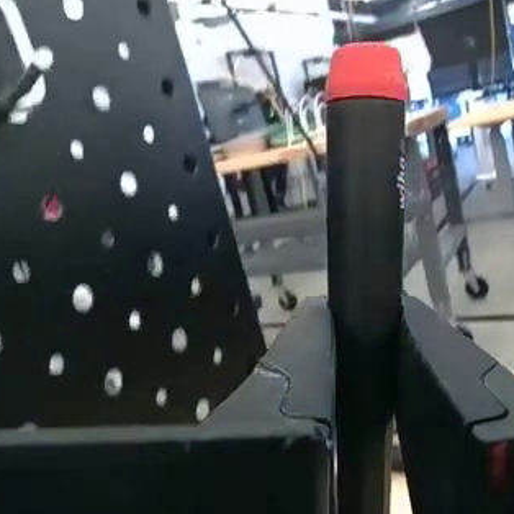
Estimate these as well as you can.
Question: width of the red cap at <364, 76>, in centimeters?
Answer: Approximately 1.2 cm.

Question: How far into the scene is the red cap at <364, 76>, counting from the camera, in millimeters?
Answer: Depth: 84 mm.

